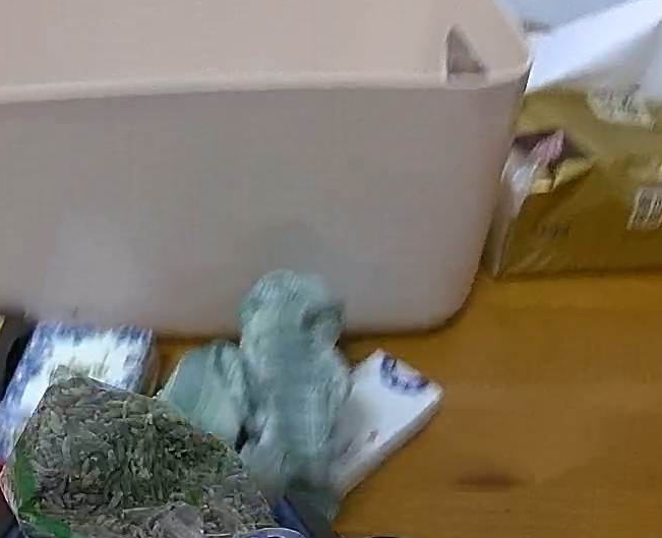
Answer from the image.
Tell me if point <100, 38> is farther away than point <467, 495>.

yes

Tell me if point <462, 441> is farther away than point <260, 113>.

yes

Tell me if point <579, 40> is farther away than point <295, 264>.

yes

